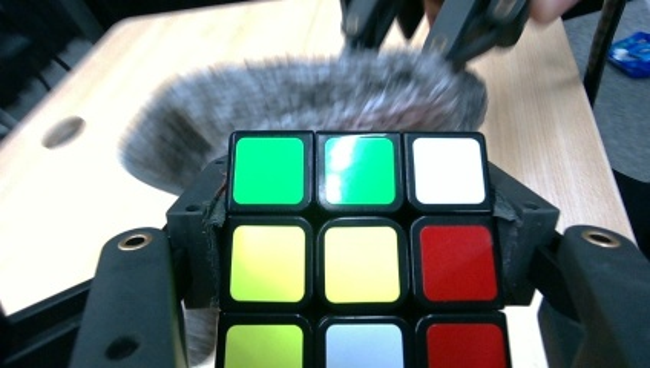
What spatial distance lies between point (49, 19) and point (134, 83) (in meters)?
1.83

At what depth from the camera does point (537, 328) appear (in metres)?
0.17

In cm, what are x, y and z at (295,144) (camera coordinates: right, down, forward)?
(-0.7, -0.9, 8.0)

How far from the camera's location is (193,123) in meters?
0.13

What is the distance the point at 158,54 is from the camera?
443 mm

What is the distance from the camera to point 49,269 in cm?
26.7

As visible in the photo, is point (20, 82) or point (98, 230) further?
point (20, 82)

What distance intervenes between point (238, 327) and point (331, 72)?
92mm

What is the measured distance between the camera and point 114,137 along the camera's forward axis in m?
0.35

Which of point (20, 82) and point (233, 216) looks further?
point (20, 82)

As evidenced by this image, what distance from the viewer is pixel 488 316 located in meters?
0.07

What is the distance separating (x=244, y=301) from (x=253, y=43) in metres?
0.39

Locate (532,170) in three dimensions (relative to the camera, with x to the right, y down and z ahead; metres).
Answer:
(0.140, -0.009, 0.224)

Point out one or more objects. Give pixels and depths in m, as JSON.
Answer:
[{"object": "cube", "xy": [356, 246], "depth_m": 0.073}, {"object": "cloth", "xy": [307, 98], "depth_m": 0.125}]

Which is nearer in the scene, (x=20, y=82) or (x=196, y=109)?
(x=196, y=109)

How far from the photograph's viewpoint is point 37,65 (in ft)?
5.44

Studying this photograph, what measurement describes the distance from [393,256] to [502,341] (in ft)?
0.09

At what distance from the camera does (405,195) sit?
0.08 m
